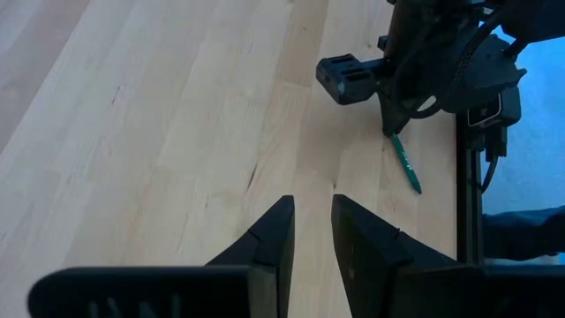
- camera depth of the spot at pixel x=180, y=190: 11.3 inches
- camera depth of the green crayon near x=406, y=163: 12.9 inches
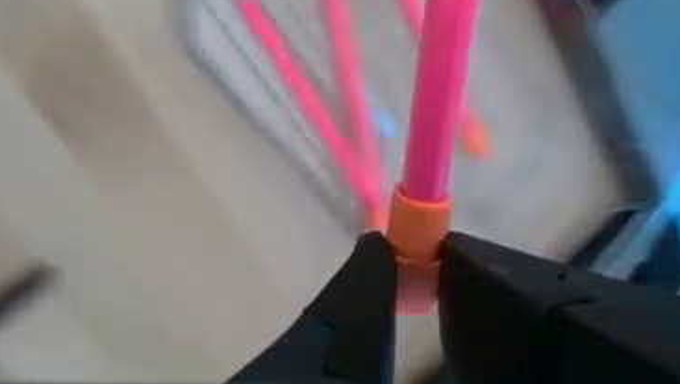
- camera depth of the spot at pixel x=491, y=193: 15.8 inches
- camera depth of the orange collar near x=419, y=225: 3.9 inches
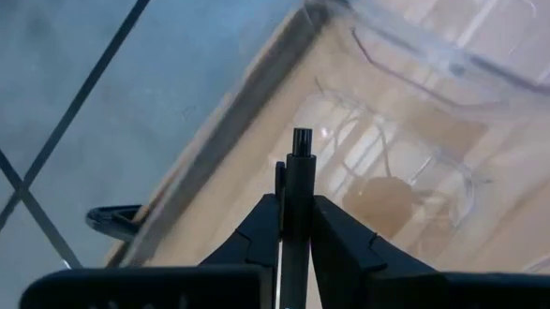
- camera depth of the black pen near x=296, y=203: 3.9 inches
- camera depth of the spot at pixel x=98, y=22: 61.6 inches
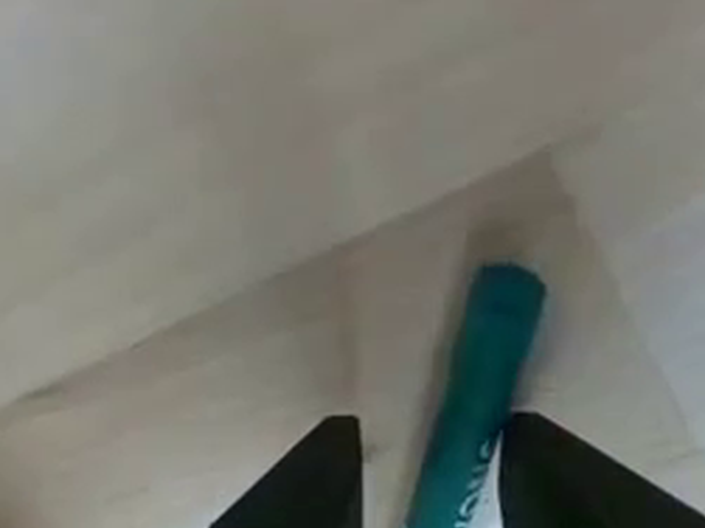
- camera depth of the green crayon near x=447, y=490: 4.5 inches
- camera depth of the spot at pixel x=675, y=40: 3.5 inches
